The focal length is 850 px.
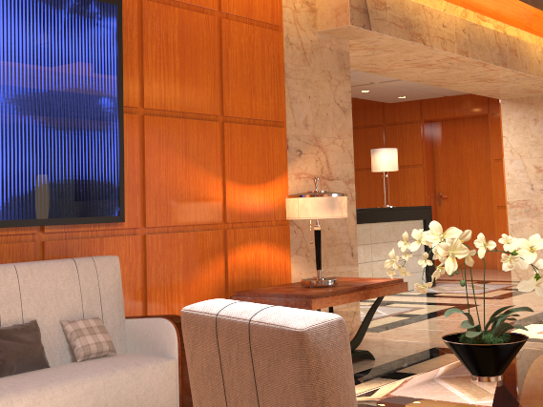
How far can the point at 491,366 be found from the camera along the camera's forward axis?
127 inches

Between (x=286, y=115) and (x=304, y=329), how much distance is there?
17.8 feet

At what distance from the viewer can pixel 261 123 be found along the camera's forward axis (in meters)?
6.72

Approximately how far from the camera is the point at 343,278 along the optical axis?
684 centimetres

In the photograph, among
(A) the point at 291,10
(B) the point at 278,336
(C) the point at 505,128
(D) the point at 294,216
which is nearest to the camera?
(B) the point at 278,336

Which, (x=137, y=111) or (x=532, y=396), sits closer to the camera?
(x=532, y=396)

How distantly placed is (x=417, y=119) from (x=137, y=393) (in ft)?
37.2

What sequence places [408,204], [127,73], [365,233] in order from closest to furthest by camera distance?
[127,73] < [365,233] < [408,204]

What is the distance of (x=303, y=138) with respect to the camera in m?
7.20

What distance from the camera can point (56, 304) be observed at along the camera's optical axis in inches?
188

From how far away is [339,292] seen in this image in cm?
596

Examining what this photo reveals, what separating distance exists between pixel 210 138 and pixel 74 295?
1786mm

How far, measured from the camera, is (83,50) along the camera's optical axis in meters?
5.26

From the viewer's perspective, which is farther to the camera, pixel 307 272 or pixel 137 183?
pixel 307 272

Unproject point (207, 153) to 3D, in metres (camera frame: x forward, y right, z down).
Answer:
(6.19, -0.47, -0.36)

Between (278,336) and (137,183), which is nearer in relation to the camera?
(278,336)

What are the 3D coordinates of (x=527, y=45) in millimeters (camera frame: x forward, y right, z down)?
(10327, 3207, -1975)

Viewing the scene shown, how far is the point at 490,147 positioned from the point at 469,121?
2.69ft

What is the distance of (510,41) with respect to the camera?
9904 mm

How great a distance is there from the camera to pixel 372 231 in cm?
1097

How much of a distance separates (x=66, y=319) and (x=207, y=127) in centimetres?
194

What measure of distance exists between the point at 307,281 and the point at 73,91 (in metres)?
2.15

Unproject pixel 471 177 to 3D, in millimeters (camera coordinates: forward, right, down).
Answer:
(14918, 3564, -453)
